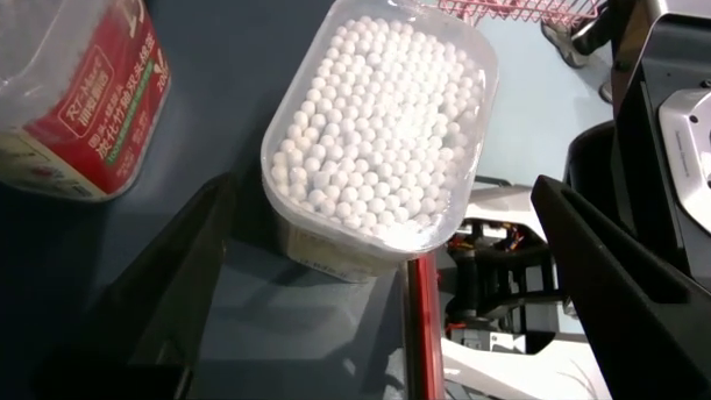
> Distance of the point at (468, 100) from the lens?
Roughly 14.3 cm
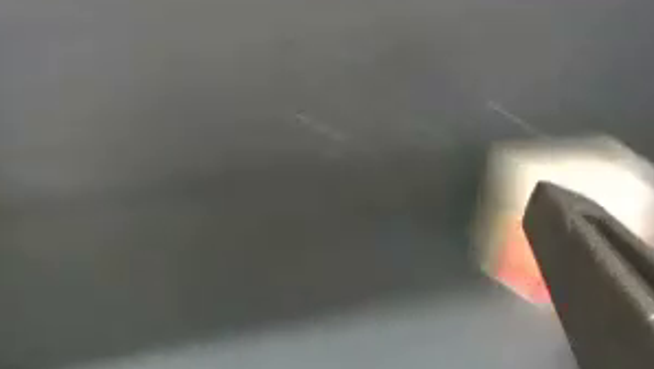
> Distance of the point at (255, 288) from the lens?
Roughly 52.6 cm
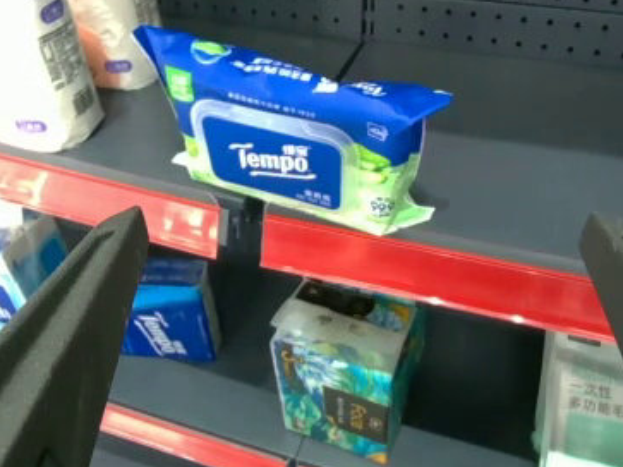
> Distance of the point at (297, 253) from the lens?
Roughly 43.5 cm
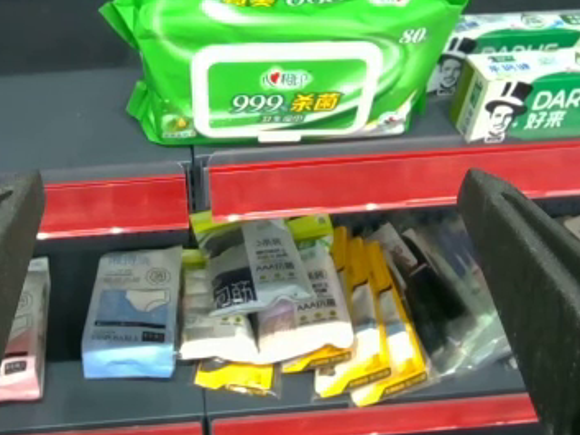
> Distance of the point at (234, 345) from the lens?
Roughly 66.6 cm
